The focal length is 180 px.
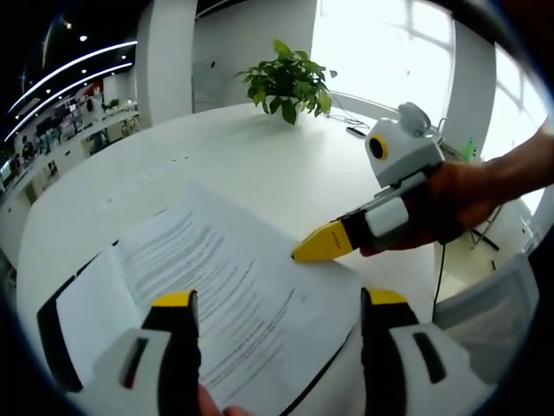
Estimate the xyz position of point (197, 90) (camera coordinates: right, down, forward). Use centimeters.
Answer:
(-152.1, -219.7, 265.1)

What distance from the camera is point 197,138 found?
21.60 inches

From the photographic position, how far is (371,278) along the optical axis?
205 mm

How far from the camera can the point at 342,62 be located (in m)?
1.578

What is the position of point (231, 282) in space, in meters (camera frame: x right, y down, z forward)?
(-0.052, 0.082, 0.182)

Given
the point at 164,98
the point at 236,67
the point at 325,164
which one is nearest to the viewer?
the point at 325,164

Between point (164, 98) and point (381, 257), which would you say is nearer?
point (381, 257)

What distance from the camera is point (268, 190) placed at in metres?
0.335

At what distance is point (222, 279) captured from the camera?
0.605ft

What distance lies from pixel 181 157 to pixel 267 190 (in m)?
0.277

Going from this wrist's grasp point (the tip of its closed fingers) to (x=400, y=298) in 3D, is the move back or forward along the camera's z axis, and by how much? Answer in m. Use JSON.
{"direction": "back", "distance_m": 0.037}

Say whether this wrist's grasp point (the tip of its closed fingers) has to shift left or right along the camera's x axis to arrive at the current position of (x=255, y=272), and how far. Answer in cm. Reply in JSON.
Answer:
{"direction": "left", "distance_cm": 3.0}

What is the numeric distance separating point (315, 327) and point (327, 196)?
24.1 cm

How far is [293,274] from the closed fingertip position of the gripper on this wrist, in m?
0.084

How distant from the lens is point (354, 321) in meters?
0.155

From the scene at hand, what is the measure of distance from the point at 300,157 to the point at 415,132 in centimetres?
35.2

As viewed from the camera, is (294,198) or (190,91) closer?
(294,198)

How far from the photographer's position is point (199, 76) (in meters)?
2.457

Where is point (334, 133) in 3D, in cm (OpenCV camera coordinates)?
(24.0, -32.3, 71.5)

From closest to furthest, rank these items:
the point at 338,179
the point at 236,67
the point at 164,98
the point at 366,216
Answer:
the point at 366,216 → the point at 338,179 → the point at 164,98 → the point at 236,67

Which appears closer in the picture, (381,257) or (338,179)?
(381,257)

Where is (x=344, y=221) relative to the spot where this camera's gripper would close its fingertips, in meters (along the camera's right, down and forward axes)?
(0.046, -0.048, 0.016)

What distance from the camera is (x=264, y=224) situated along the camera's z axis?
26.2cm

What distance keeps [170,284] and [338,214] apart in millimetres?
271

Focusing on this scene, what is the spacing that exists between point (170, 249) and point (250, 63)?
2813mm

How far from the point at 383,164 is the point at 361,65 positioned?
2.270m

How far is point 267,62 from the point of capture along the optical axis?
535 millimetres
